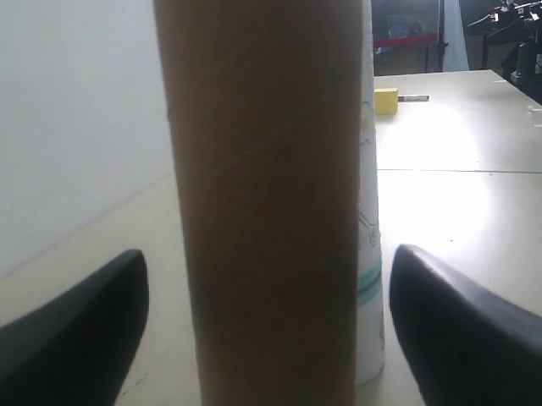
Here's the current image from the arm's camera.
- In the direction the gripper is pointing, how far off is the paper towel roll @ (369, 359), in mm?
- About 115 mm
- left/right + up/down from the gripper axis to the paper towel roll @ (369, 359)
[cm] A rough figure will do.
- 6 cm right / 13 cm down
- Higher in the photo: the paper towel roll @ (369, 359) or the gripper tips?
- The gripper tips
